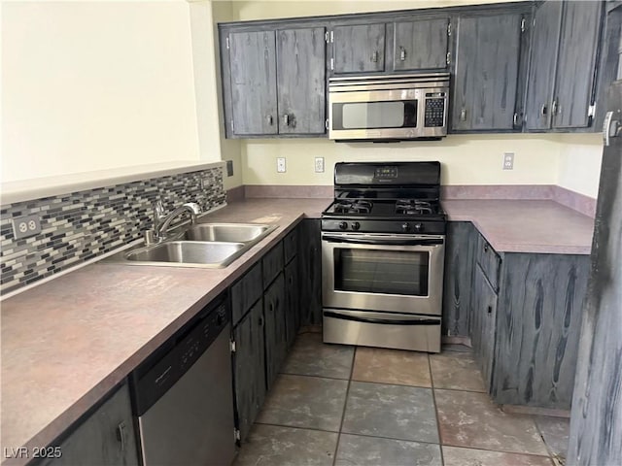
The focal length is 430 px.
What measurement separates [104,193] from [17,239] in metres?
0.48

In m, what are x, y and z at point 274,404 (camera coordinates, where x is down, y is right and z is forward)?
(0.92, -0.20, 2.34)

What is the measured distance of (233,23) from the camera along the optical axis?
2990mm

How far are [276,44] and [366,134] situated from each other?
2.88 ft

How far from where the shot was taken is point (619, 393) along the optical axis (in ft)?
3.77

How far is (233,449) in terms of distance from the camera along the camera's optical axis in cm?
180

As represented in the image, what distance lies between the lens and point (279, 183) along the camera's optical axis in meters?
3.50

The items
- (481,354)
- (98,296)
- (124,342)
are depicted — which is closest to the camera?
(124,342)

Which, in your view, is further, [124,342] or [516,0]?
[516,0]

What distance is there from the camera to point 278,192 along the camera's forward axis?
3500 millimetres

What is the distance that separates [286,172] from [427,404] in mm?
1987

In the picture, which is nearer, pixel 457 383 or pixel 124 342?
pixel 124 342

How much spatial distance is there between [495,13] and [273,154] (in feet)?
5.88

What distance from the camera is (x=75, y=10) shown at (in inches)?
126

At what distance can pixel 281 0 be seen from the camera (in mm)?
3174

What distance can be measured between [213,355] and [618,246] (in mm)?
1319

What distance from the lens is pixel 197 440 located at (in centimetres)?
147

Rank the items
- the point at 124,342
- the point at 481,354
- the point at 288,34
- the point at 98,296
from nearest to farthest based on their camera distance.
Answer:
the point at 124,342
the point at 98,296
the point at 481,354
the point at 288,34

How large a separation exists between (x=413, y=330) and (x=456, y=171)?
4.04 ft

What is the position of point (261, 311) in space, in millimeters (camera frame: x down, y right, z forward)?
(383, -241, 2127)

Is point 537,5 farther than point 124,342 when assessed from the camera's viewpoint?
Yes

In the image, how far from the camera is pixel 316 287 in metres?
3.00

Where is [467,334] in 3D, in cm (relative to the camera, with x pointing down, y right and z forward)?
(67, 103, 286)
